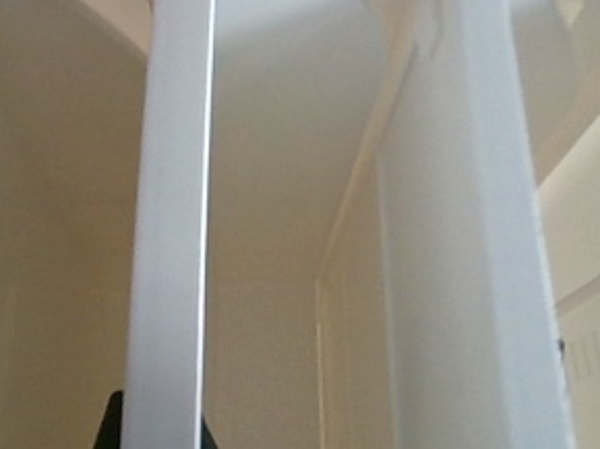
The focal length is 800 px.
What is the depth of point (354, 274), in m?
0.287
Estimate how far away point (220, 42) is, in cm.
21.5
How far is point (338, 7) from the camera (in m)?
0.207
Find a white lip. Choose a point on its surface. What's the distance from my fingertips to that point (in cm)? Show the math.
Where the fingertips would meet: at (161, 438), depth ≈ 16.4 cm
White lip: at (164, 251), depth ≈ 13.7 cm
Ahead = object depth - fingertip depth = 13.7 - 16.4 = -2.7 cm
Right of the fingertips ≈ 0.2 cm
Down from the fingertips ≈ -4.2 cm
Total distance = sqrt(ahead^2 + right^2 + down^2) = sqrt((-2.7)^2 + 0.2^2 + (-4.2)^2) = 5.0 cm
